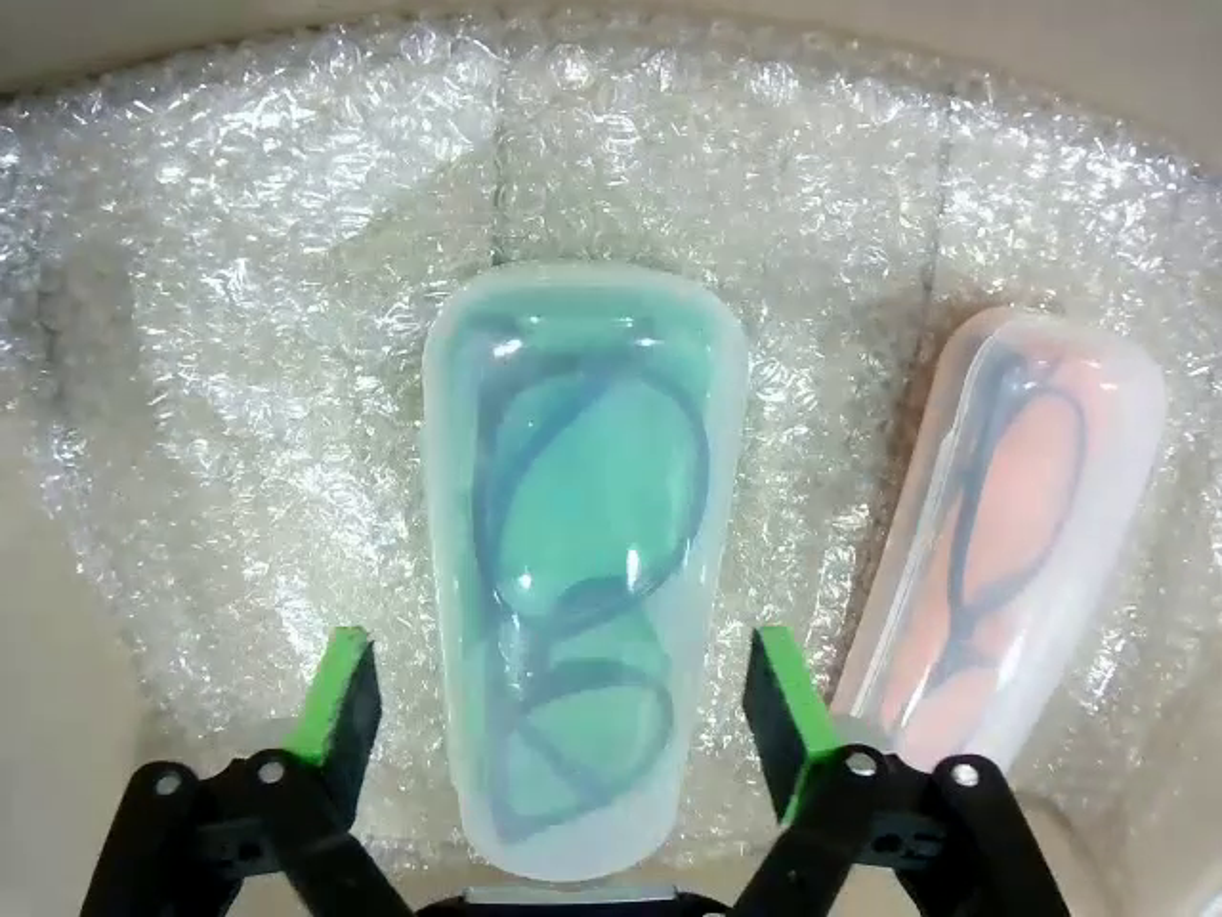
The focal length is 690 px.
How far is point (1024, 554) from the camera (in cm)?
14.7
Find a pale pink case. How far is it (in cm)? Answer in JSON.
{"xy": [1011, 537], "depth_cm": 14.5}
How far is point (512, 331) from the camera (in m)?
0.121
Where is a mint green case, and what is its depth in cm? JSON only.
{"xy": [583, 556], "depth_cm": 13.7}
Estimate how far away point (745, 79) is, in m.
0.111
